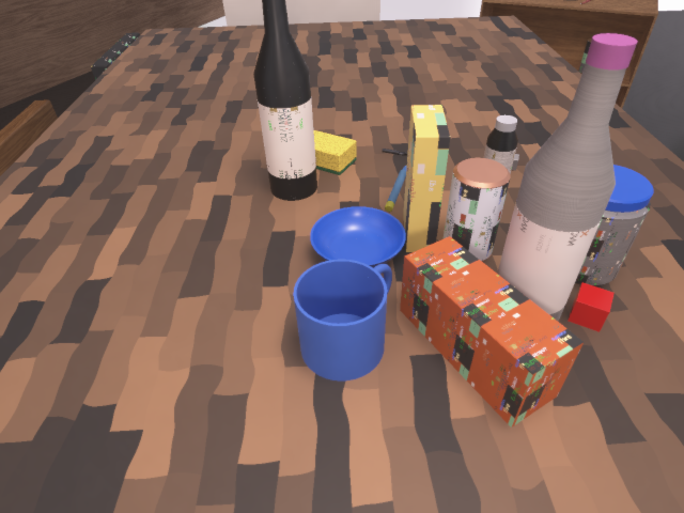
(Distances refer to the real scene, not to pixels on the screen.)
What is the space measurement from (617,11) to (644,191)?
1.712m

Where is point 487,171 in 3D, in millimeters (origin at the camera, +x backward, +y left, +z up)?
(-550, -172, 100)

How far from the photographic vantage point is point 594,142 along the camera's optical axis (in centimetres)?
37.8

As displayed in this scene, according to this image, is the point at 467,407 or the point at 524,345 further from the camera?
the point at 467,407

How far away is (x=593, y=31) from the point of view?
2.059 metres

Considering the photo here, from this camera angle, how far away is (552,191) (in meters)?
0.399

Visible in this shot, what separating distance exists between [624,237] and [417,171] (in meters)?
0.241

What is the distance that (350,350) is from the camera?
17.65 inches

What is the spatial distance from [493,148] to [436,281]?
13.39 inches

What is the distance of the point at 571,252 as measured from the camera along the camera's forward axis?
1.417ft

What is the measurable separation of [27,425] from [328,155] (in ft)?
1.765

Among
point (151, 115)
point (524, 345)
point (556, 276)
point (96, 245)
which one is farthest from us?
point (151, 115)

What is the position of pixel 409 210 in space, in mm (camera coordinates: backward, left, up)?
(-584, -85, 58)

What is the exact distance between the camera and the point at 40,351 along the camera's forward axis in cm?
52.0

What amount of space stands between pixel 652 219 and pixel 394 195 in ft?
1.213

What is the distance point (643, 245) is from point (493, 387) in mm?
354

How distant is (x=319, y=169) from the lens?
31.43 inches

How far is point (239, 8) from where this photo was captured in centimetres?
154.0

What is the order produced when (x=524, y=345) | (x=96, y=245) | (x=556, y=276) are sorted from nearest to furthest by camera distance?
(x=524, y=345) < (x=556, y=276) < (x=96, y=245)

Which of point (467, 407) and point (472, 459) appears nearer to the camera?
point (472, 459)

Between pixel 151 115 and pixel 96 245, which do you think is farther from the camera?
pixel 151 115

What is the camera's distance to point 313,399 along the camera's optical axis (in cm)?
46.5

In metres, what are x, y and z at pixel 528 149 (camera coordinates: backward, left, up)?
(-0.835, -0.333, 0.192)
